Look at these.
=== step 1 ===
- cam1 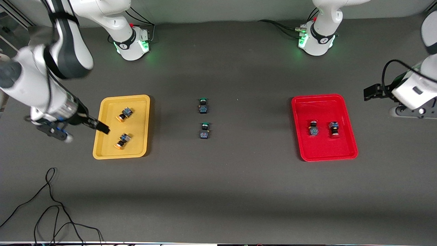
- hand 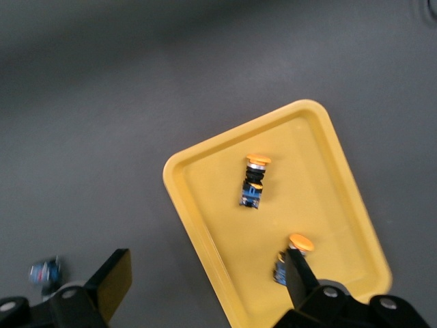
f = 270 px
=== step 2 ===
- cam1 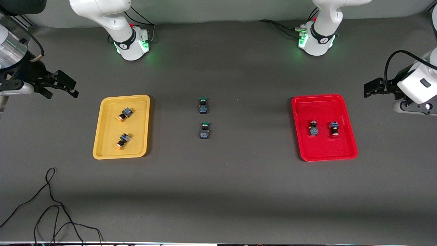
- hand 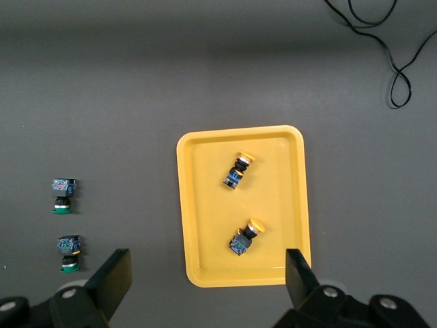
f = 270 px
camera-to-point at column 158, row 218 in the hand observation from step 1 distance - 45.2 cm
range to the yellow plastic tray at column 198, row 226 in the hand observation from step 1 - 42.8 cm
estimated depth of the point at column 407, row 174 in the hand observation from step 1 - 41.3 cm
